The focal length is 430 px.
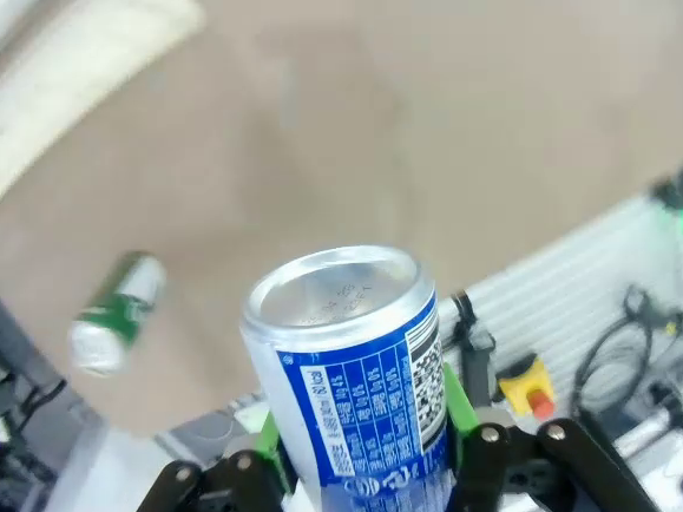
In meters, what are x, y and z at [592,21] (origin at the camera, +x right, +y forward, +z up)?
(0.250, 0.333, 0.239)

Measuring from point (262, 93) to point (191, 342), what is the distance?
27.2cm

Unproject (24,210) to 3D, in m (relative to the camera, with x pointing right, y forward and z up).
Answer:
(-0.339, 0.367, 0.051)

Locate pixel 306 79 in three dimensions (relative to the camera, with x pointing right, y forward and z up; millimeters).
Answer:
(-31, 348, 152)

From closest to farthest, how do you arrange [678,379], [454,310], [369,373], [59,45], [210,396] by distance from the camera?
1. [369,373]
2. [59,45]
3. [210,396]
4. [454,310]
5. [678,379]

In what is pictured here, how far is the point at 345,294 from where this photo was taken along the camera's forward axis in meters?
0.102

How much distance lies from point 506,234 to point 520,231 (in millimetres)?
17

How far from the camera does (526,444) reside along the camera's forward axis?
0.323 ft

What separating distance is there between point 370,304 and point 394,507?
0.059 m

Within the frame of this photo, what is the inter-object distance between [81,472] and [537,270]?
5.666 ft

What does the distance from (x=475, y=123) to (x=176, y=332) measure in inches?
14.74

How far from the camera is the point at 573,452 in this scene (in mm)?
88

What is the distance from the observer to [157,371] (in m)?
0.459

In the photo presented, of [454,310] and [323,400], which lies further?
[454,310]

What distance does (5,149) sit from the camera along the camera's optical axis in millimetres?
334

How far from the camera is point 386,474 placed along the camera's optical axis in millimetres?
102

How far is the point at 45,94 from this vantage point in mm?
319

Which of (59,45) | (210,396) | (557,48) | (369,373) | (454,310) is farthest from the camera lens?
(454,310)

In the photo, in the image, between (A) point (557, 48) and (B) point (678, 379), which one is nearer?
(A) point (557, 48)

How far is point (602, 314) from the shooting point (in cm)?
65.3

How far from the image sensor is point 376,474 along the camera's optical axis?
10.1 cm

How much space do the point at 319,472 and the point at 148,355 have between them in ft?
1.351

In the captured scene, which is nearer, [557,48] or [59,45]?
[59,45]
